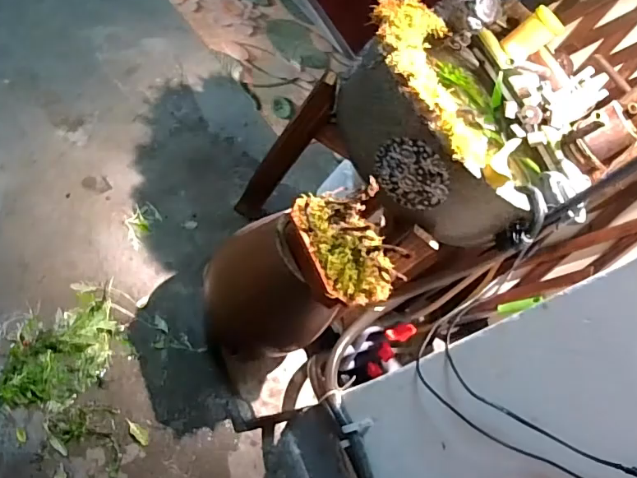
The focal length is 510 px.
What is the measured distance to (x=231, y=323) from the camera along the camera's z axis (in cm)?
74.6

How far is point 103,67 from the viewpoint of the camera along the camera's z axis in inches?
41.30

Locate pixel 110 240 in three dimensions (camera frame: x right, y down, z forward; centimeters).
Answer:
(-36.8, -0.7, 85.2)

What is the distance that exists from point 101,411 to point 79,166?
0.474 m

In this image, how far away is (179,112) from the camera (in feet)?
3.553

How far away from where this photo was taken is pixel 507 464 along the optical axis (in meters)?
0.499

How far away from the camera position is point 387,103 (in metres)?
0.653

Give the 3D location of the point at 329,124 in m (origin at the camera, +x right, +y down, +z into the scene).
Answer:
(0.020, -0.195, 0.846)

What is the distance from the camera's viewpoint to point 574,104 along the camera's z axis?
755 millimetres

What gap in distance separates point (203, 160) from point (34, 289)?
458mm

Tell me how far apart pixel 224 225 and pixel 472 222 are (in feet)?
1.657

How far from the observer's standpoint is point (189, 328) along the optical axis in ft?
2.731

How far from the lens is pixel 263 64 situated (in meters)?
1.339

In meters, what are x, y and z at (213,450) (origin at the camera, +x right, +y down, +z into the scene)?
(-0.171, 0.338, 0.755)

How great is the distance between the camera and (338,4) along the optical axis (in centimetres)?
167.5
